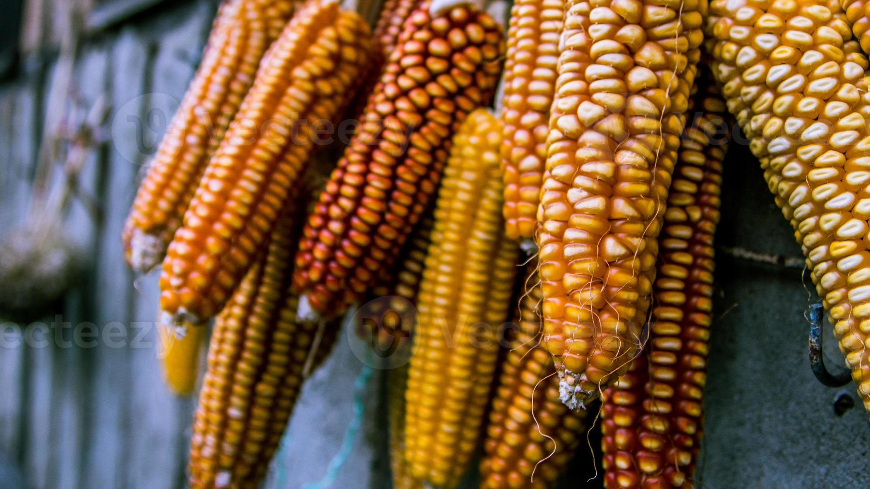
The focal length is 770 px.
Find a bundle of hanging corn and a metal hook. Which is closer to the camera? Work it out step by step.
Bundle of hanging corn: pixel (272, 138), depth ≈ 35.7 cm
Metal hook: pixel (816, 349), depth ≈ 27.5 cm
Comparison: 27.5 < 35.7
Answer: metal hook
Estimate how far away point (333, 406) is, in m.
0.526
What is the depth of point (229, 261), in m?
0.340
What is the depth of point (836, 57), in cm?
25.8
